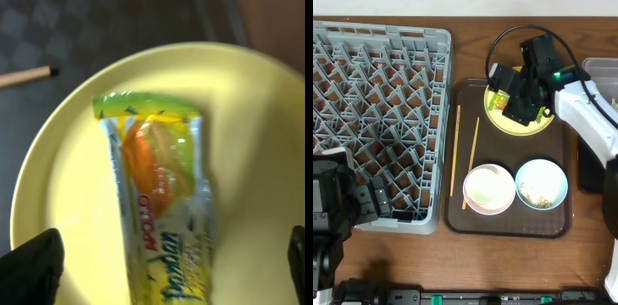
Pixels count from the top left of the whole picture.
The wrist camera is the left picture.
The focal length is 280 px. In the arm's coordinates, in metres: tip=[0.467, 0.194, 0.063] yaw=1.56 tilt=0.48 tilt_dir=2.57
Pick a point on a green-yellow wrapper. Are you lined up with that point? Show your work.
Green-yellow wrapper: pixel (157, 186)
Going straight down, the gripper lands at: (142, 212)
Gap right in the image ≈ 0.008 m
Gap up in the image ≈ 0.014 m
Image right, in the arm's axes = (cos(yaw), sin(yaw)) = (cos(1.56), sin(1.56)) = (0.011, 1.000)
Image up, in the arm's axes = (-sin(yaw), cos(yaw)) = (-1.000, 0.011)
Move = gap right · image right + gap up · image up = 0.008 · (0.011, 1.000) + 0.014 · (-1.000, 0.011) = (-0.014, 0.008) m
New position = tip + move = (0.467, 0.194) + (-0.014, 0.008) = (0.453, 0.202) m
Distance to move = √((-0.014)² + 0.008²) = 0.016 m
Lined up (within 0.02 m)? 0.016 < 0.02, so yes
